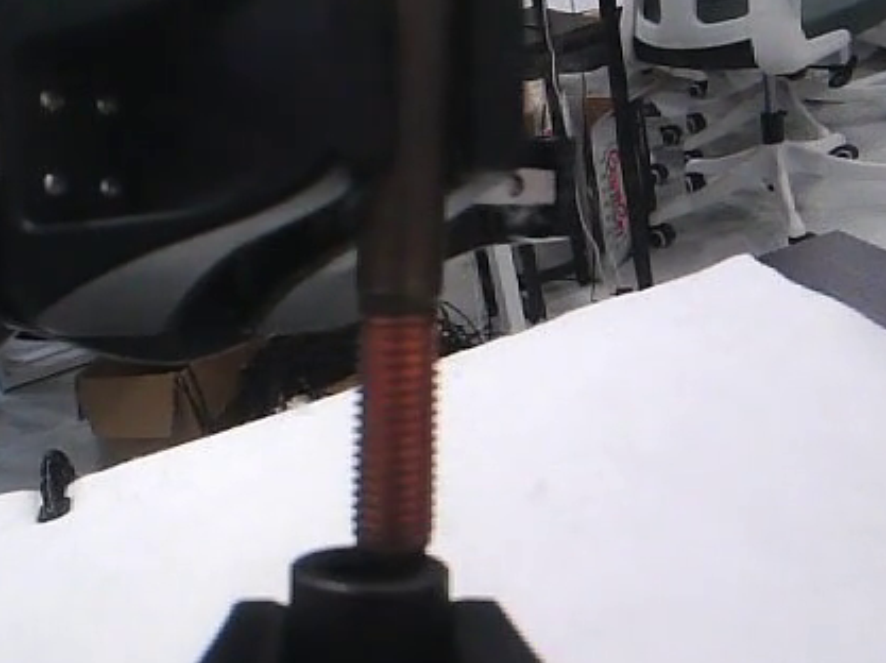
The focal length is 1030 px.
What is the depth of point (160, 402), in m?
2.089
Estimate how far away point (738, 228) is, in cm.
262.5
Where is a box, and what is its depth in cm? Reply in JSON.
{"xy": [143, 411], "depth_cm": 211.4}
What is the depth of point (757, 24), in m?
2.199
